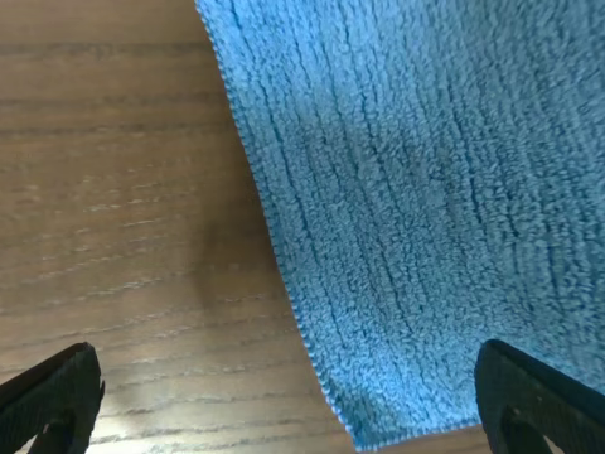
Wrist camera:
(1) What's the distance to point (527, 260) from the camera position?
Options: 13.1 cm | 8.3 cm
Solution: 13.1 cm
(2) how far away is point (494, 304) from the camera in this shot
Options: 25.2 cm | 13.1 cm | 92.9 cm | 48.4 cm
Solution: 13.1 cm
(3) Quick one: depth of point (71, 109)?
Options: 24.2 cm | 13.1 cm
Solution: 13.1 cm
(4) Tell me the distance from the viewpoint to point (434, 173).
Options: 27.0 cm | 6.3 cm | 13.0 cm
Solution: 13.0 cm
(5) So is point (219, 157) further from the camera than 9 cm, would you say?
Options: No | Yes
Solution: Yes
(6) What's the z-distance of point (519, 216) from the camera?
Options: 8.8 cm | 13.0 cm | 6.0 cm
Solution: 13.0 cm
(7) what is distance of point (453, 332) to the camera
Options: 8.6 cm | 13.0 cm | 5.7 cm
Solution: 13.0 cm
